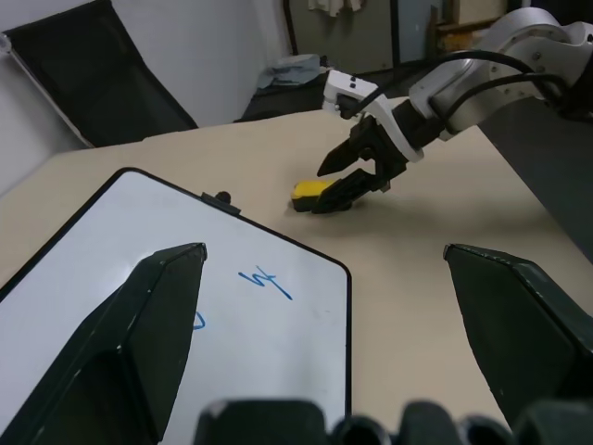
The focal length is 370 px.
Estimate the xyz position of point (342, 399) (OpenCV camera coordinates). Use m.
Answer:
(0.028, 0.110, 0.229)

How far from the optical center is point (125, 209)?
23.9cm

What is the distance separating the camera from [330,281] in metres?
0.293

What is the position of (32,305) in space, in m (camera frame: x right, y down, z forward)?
(-0.127, 0.039, 0.175)

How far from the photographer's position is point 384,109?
1.044ft

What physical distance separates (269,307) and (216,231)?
2.65 inches

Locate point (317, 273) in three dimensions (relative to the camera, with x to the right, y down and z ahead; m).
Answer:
(0.016, 0.039, 0.290)

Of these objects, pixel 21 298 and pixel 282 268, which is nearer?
pixel 21 298

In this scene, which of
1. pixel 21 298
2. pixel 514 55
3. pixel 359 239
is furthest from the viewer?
pixel 359 239

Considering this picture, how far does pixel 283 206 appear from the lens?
1.448 feet

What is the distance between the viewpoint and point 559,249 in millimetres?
316

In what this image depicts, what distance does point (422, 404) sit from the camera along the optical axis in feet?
0.183

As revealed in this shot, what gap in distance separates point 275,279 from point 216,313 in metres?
0.057

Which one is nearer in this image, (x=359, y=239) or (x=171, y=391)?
(x=171, y=391)

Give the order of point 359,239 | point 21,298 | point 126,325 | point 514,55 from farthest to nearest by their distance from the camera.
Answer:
point 359,239, point 514,55, point 21,298, point 126,325

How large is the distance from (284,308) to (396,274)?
0.414 feet

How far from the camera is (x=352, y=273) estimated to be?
0.340 metres

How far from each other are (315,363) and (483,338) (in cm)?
16.6

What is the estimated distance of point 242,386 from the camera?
7.72 inches

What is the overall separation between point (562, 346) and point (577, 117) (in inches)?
11.67

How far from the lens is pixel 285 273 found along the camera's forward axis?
272mm

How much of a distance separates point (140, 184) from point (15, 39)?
700 millimetres

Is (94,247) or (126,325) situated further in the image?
(94,247)
